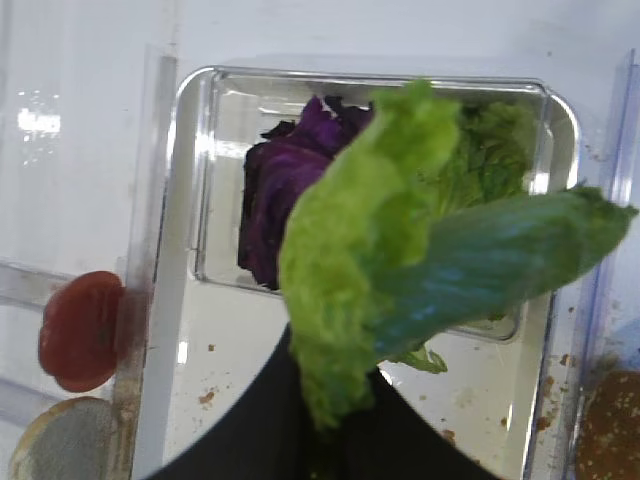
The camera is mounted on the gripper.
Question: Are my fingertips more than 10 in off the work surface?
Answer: nope

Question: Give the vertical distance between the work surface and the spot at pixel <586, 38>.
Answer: It's 0.0 in up.

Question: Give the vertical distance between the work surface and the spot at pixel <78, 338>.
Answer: Its height is 2.1 in.

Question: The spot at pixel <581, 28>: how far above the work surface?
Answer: Its height is 0.0 in.

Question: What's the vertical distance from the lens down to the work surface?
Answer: It's 12.2 in up.

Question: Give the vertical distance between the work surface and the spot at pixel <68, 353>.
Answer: It's 2.3 in up.

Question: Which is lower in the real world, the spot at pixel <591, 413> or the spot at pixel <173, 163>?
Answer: The spot at pixel <173, 163> is lower.

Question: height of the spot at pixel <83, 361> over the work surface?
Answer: Its height is 1.8 in.

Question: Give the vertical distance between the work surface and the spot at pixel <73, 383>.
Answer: It's 1.8 in up.

